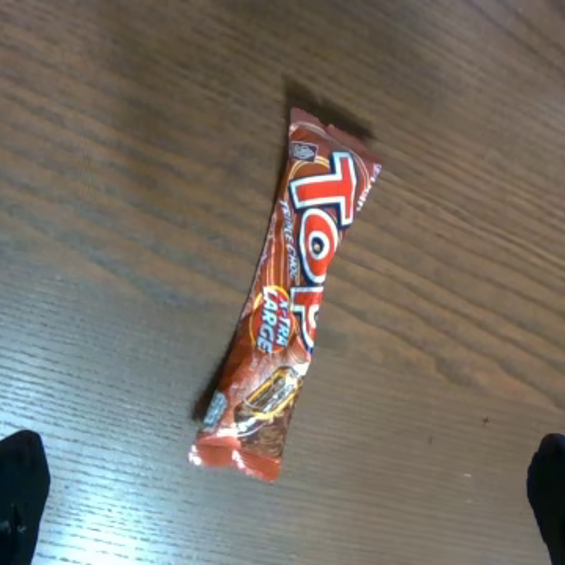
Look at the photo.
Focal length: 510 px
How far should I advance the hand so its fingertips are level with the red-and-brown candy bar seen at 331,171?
The red-and-brown candy bar seen at 331,171: 15.1 centimetres.

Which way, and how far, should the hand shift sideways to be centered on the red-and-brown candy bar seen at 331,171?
My estimate is 2.1 centimetres to the right.

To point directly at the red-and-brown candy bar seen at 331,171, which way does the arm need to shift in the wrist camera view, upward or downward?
Up from the camera's view.

